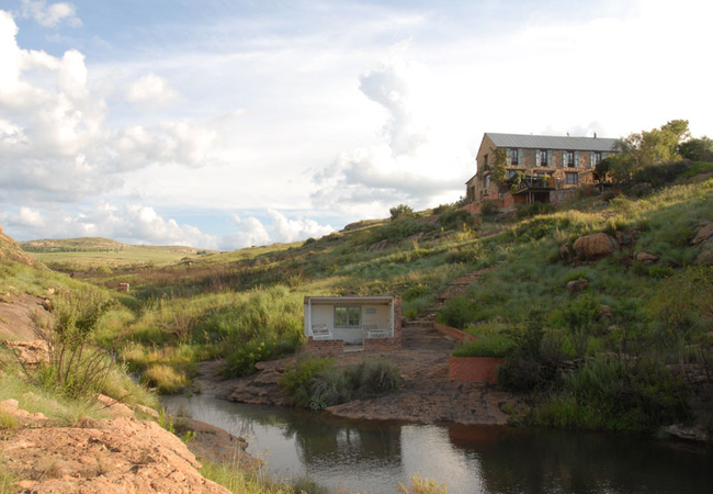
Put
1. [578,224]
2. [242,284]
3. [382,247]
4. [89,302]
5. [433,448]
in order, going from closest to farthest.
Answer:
[89,302]
[433,448]
[578,224]
[242,284]
[382,247]

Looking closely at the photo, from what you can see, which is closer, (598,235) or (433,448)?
(433,448)

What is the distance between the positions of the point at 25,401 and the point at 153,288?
1414 inches

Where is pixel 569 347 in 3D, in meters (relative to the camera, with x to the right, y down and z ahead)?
(6.21, 2.92, 16.05)

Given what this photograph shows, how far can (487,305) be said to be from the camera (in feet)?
77.8

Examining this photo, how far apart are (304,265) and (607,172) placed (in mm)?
28611

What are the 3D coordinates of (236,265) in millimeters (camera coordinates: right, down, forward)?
(-13417, 2022, 61625)

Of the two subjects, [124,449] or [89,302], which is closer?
[124,449]

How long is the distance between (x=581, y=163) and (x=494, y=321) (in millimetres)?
43770

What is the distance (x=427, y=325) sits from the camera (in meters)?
24.5

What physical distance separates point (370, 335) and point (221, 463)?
492 inches

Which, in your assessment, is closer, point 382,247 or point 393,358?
point 393,358

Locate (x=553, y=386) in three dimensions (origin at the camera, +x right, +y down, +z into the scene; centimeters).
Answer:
(534, 379, 1496)

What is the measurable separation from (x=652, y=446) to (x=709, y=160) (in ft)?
148

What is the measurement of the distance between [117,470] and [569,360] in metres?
13.1

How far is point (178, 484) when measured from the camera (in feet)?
17.2

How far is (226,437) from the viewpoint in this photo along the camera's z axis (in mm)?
12398

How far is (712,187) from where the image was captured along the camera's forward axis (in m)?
31.8

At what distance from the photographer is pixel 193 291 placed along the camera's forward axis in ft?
121

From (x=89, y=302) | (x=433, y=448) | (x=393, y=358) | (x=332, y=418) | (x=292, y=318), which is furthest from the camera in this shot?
(x=292, y=318)

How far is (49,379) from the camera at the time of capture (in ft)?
30.4

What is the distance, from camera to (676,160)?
44188mm

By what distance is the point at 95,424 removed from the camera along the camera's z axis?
6.82 m
